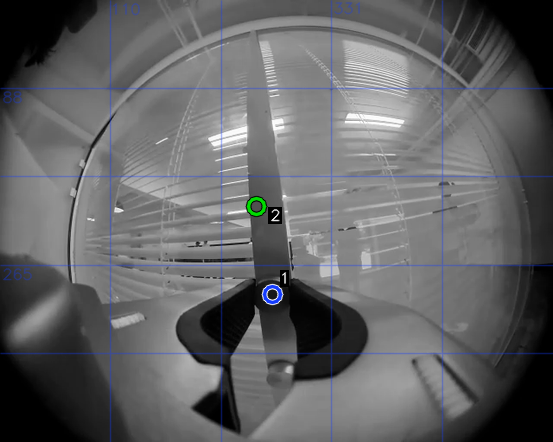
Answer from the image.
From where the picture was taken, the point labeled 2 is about 11.5 cm away.
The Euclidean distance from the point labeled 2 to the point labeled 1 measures 7.7 cm.
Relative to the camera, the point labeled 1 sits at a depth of 9.8 cm.
